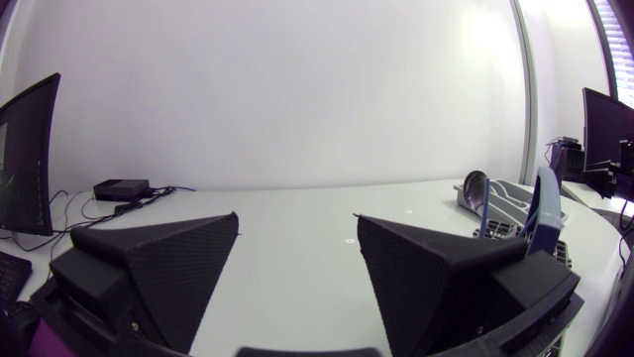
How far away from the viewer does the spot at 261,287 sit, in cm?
~31.1 centimetres

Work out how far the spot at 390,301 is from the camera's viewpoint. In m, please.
~0.065 metres

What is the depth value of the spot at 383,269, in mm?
~73 millimetres

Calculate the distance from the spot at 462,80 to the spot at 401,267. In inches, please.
~42.9 inches

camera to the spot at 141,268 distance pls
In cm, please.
~3.9 centimetres

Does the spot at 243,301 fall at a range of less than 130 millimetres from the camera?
no

